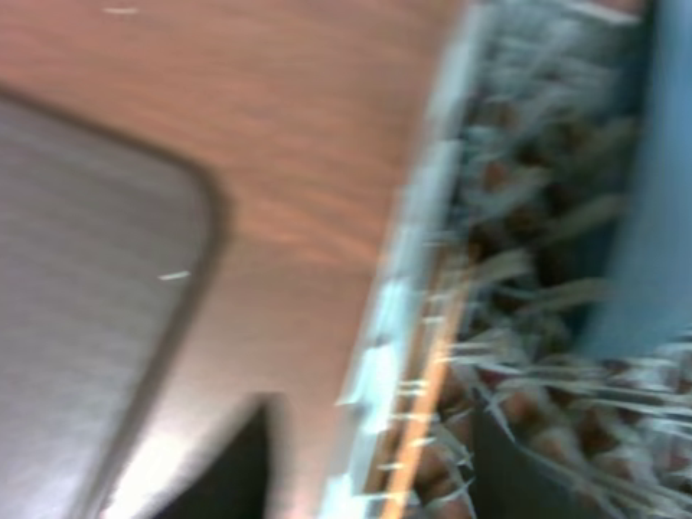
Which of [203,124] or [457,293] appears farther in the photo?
[203,124]

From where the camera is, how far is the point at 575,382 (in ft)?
1.05

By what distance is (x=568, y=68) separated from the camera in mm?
339

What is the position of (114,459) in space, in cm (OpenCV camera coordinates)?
(-14.6, 12.6, 30.3)

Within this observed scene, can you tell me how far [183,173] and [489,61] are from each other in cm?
24.6

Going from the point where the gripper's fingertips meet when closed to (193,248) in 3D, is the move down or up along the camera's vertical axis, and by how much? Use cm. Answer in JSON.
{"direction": "up", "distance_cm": 4.2}

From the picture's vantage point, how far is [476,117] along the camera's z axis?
354mm

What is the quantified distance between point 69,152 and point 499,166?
1.022ft

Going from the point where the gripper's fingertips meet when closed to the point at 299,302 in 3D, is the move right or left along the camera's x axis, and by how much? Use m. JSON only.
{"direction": "left", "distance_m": 0.038}

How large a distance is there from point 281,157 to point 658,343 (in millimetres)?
266

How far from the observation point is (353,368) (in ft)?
1.07

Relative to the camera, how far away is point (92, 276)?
32.4 cm

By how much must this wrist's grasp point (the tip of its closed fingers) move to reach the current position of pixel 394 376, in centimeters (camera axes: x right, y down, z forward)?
(1.9, 2.3, 13.4)

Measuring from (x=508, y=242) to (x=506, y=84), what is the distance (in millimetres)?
125

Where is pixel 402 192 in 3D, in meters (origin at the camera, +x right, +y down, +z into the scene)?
(0.044, -0.051, 0.353)

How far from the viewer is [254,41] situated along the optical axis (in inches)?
14.49

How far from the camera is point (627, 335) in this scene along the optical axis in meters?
0.20

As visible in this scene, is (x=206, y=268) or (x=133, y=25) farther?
(x=133, y=25)

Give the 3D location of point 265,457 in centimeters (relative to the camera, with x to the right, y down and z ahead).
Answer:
(-1.6, 4.1, 9.7)

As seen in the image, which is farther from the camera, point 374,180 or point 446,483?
point 374,180

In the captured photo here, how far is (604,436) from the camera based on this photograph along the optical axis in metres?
0.32

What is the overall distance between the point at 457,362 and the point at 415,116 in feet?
0.63

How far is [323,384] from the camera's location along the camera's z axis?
0.32 m

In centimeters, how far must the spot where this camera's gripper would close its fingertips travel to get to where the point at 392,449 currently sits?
23.3

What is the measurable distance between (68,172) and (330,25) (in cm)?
22.6
